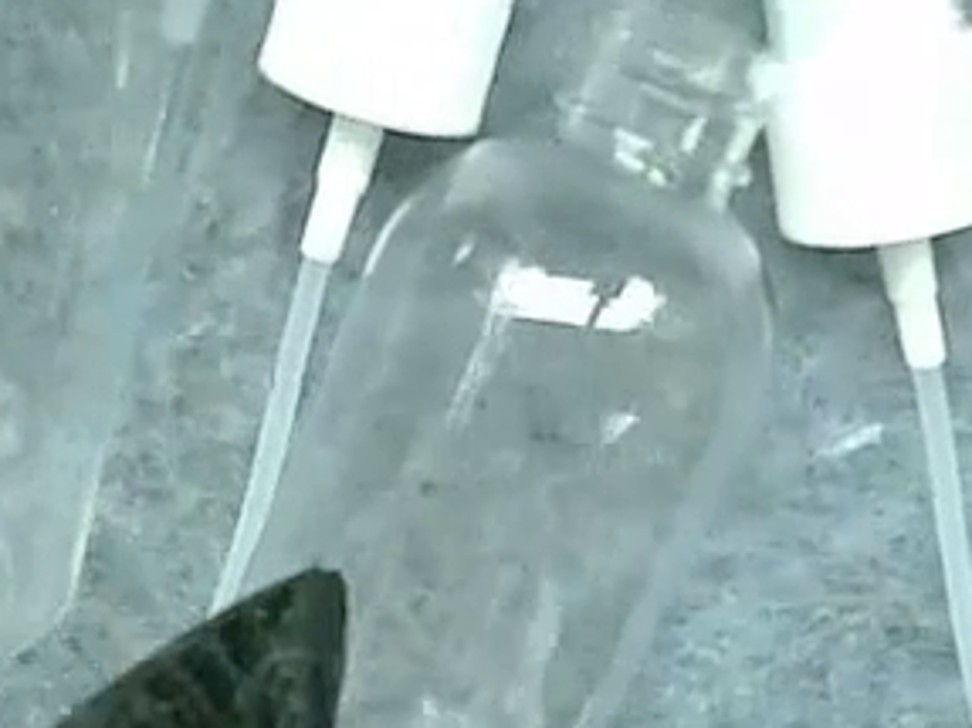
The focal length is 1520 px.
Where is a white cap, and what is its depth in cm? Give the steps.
Position in the image: (885, 123)
Edge pixels: (769, 34), (956, 5)
Size in the image = sqrt((956 - 769)^2 + (34 - 5)^2) = 189 px
True size ≈ 1.8 cm
Depth = focal length * true size / size in the image = 1520 * 1.8 / 189 = 14.5 cm
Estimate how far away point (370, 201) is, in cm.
16.8
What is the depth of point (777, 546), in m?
0.18
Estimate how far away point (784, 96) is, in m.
0.15
